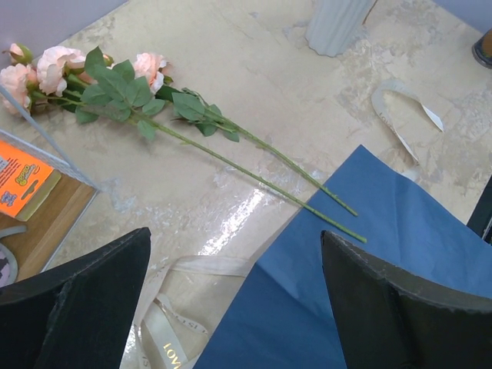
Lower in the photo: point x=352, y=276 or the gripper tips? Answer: point x=352, y=276
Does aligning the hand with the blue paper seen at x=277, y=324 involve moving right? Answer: yes
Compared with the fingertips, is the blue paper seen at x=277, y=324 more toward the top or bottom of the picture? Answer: bottom
